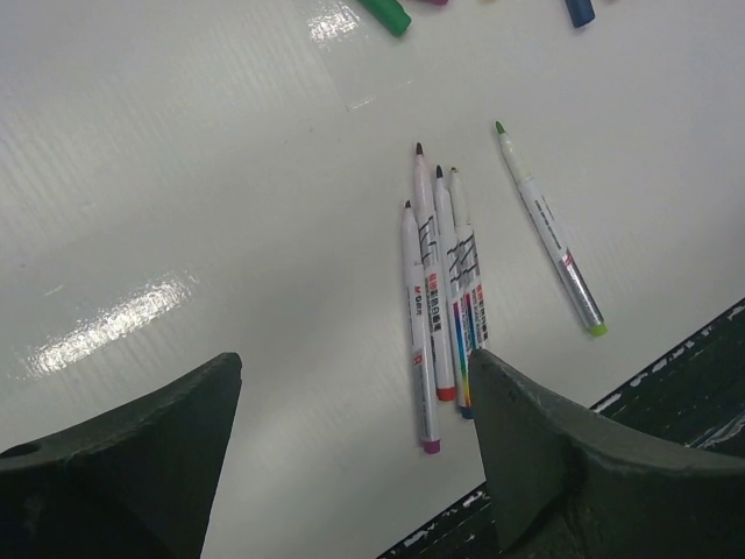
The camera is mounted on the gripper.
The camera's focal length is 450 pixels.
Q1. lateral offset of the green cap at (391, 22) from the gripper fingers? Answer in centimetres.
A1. right: 1.6 centimetres

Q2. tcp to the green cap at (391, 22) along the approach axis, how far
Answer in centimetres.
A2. 16.2 centimetres

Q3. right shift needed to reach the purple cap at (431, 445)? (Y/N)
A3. Y

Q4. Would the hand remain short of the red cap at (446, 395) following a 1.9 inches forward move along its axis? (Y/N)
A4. N

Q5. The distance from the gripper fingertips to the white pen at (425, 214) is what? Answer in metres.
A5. 0.108 metres

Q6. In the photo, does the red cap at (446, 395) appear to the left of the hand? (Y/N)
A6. N

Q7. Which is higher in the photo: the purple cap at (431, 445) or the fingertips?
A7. the fingertips

